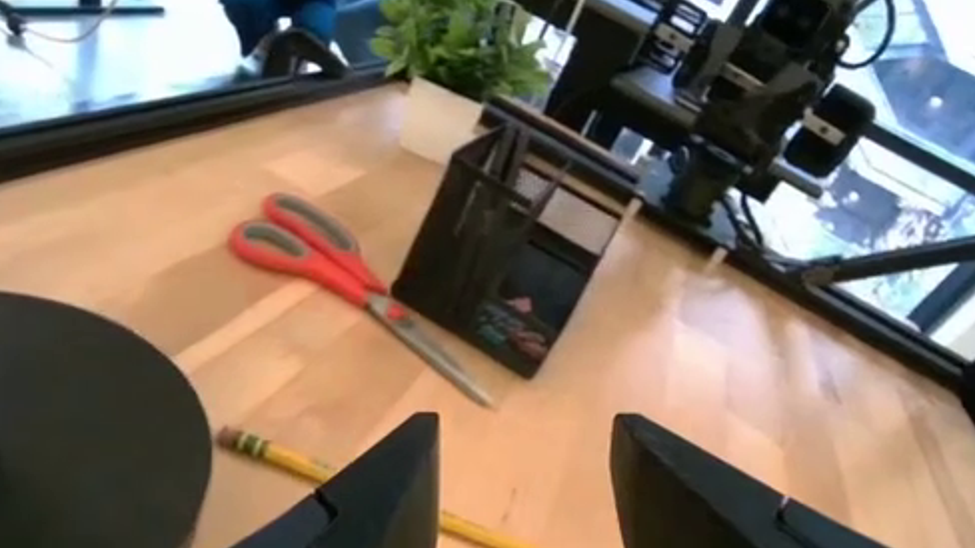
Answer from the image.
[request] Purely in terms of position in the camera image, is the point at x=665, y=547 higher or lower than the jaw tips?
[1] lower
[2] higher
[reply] [1] lower
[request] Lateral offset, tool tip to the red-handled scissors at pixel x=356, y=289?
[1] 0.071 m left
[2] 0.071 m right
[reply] [1] 0.071 m left
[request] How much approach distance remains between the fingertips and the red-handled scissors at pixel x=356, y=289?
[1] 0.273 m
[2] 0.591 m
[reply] [1] 0.273 m
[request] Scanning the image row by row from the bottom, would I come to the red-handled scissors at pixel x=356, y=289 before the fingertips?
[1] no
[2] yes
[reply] [1] no
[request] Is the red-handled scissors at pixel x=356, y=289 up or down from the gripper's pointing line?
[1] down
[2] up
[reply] [1] down
